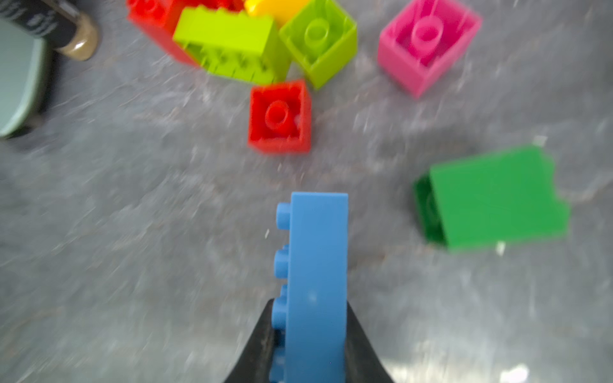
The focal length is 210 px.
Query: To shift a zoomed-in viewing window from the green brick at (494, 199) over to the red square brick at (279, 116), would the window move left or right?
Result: left
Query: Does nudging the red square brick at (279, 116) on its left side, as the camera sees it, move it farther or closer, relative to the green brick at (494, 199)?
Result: closer
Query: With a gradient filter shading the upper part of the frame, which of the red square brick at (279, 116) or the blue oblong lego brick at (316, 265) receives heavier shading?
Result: the red square brick
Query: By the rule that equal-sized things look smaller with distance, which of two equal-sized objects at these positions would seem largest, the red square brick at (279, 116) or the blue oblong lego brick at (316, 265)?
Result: the blue oblong lego brick
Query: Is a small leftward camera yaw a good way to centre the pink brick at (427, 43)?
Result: no
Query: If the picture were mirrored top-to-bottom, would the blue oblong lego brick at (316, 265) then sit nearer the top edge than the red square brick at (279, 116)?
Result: yes
